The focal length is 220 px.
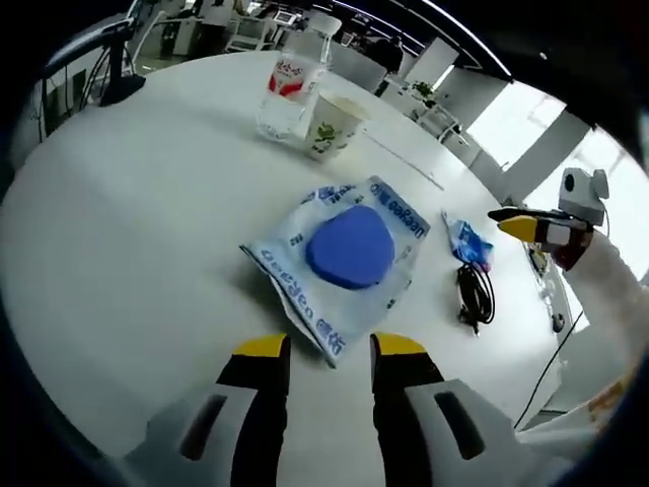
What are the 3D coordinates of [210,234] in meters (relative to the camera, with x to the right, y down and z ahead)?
(-0.095, -0.005, 0.149)

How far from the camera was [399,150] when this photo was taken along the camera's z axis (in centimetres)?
45.0

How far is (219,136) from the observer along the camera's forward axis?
0.21m

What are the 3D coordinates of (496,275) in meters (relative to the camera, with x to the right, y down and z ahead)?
(0.386, 0.079, 0.389)

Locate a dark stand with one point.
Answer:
(117, 86)

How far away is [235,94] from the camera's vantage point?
0.926 ft

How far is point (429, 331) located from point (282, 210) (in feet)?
0.65

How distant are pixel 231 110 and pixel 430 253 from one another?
35.9cm

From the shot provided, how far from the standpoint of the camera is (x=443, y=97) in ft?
13.12

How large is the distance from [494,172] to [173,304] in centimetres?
171.8

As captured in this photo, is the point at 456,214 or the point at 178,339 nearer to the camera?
the point at 178,339

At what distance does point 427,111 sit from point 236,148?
3.24m

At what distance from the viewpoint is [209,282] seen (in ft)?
0.43

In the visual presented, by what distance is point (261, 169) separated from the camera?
211 mm

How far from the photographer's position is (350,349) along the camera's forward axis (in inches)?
5.81

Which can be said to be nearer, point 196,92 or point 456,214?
point 196,92

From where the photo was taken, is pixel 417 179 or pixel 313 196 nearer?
pixel 313 196

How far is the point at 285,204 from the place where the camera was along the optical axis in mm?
202
